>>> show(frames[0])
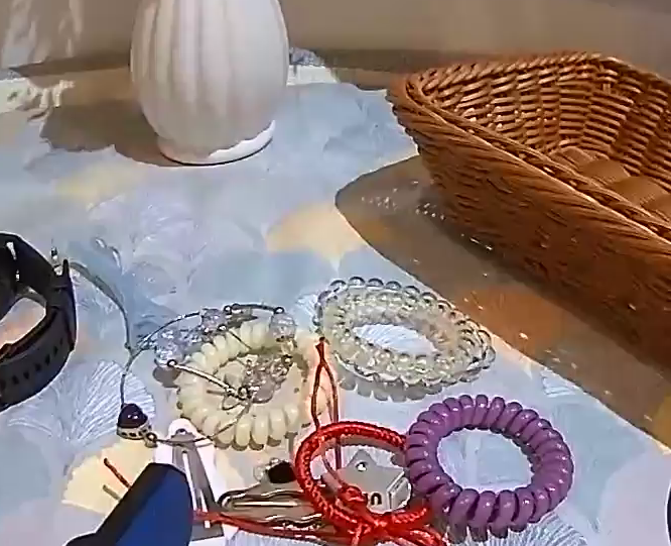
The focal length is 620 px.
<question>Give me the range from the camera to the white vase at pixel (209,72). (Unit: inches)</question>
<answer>12.4 inches</answer>
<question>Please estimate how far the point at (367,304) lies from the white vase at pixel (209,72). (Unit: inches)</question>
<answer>6.3 inches</answer>
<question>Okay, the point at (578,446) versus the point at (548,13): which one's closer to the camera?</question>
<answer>The point at (578,446)</answer>
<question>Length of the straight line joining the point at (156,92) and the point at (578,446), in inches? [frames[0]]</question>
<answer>10.9 inches</answer>
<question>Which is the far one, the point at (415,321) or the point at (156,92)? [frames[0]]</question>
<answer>The point at (156,92)</answer>
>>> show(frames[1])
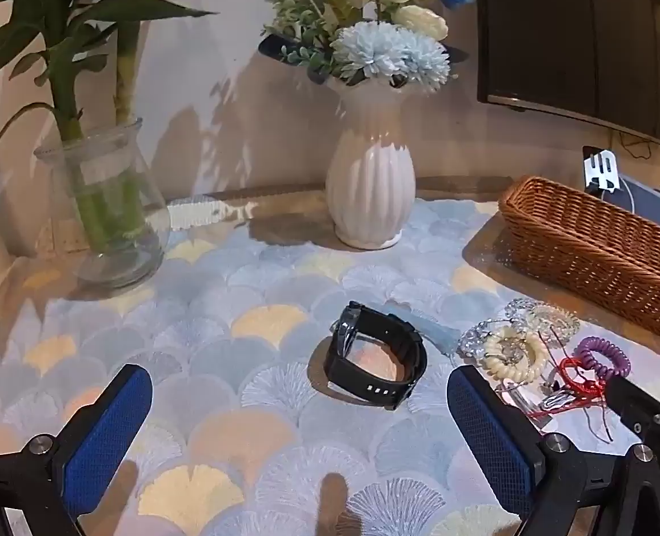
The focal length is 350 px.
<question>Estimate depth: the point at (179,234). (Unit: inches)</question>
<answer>14.9 inches</answer>
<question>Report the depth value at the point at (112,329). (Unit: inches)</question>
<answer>10.1 inches</answer>
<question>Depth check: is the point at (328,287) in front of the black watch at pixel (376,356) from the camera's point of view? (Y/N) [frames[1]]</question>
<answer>N</answer>
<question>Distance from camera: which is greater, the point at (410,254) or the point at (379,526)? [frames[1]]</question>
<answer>The point at (410,254)</answer>
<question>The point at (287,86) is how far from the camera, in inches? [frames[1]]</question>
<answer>15.0 inches</answer>
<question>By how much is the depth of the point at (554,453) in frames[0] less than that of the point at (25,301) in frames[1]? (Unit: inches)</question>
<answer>4.0 inches</answer>
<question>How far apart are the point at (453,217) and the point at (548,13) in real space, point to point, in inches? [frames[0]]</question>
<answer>10.2 inches</answer>
